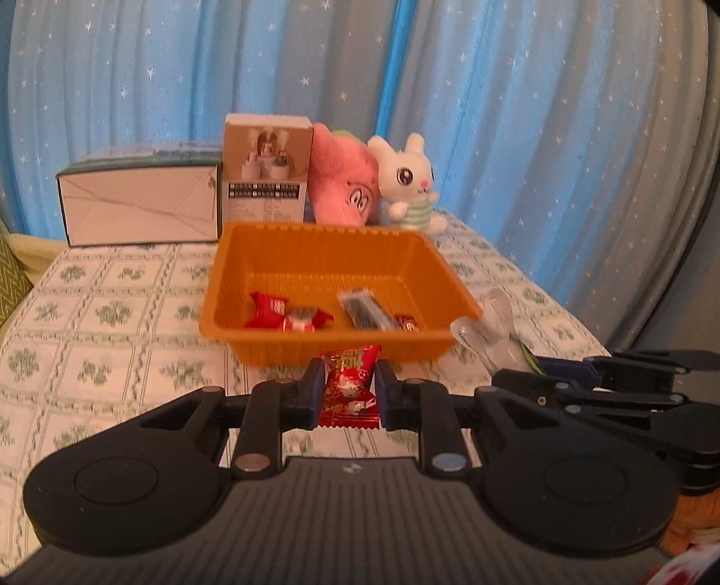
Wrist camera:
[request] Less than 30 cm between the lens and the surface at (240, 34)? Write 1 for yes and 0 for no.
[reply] 0
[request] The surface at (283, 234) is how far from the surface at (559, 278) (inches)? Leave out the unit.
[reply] 40.5
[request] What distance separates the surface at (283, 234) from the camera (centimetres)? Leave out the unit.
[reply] 42.5
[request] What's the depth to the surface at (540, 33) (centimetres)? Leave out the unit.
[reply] 57.1
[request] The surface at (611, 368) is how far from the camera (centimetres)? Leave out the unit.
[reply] 15.2
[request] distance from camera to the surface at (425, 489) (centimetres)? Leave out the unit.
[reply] 5.2
